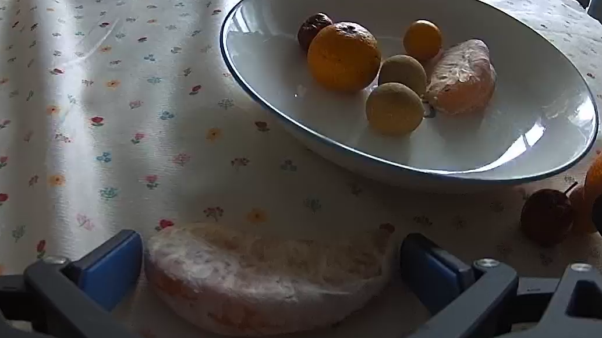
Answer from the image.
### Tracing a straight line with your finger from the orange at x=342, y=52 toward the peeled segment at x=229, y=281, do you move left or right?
Left

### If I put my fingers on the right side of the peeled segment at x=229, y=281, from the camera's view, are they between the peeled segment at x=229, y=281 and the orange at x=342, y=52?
Yes

